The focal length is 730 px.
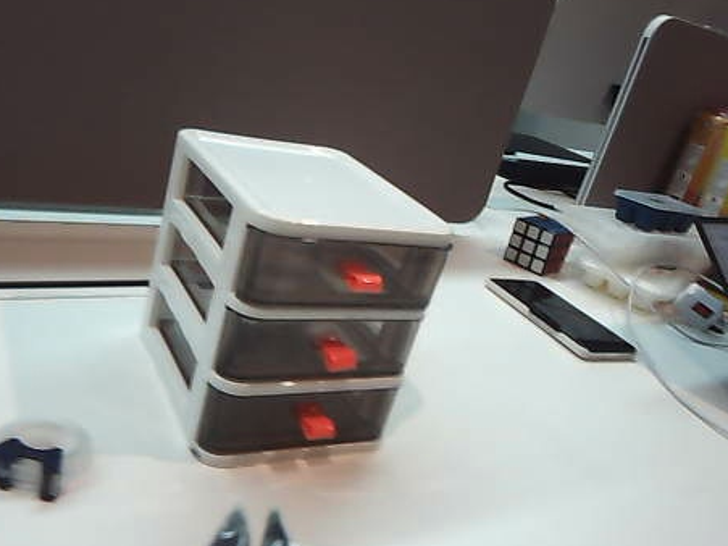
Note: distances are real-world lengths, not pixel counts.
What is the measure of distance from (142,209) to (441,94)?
361 mm

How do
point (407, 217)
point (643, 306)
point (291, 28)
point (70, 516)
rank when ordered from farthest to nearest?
point (643, 306)
point (291, 28)
point (407, 217)
point (70, 516)

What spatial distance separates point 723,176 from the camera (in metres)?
1.017

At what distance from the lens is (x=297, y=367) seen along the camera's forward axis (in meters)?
0.429

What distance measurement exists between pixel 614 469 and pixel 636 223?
0.453 metres

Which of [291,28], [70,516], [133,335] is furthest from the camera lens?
[291,28]

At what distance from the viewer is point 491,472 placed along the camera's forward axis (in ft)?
1.655

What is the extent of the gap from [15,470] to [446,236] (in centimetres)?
26.4

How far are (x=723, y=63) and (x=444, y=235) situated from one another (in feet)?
2.730

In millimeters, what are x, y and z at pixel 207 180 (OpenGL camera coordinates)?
(-104, 62, -481)

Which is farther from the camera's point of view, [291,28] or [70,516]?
[291,28]

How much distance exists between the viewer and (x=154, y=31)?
0.638m

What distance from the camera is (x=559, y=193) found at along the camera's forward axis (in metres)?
1.416

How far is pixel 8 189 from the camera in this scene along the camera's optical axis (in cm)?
64.3

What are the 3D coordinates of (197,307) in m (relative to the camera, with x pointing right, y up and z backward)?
(-0.105, -0.022, -0.457)

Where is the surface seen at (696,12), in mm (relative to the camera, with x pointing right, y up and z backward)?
(637, 501, -1431)

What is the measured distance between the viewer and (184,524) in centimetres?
38.2

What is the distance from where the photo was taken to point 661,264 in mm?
930

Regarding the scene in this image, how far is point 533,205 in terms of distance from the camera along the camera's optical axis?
49.11 inches

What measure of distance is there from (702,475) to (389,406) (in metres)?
0.270

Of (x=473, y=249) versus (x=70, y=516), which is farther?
(x=473, y=249)

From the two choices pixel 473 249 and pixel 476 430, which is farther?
pixel 473 249

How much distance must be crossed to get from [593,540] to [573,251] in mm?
560
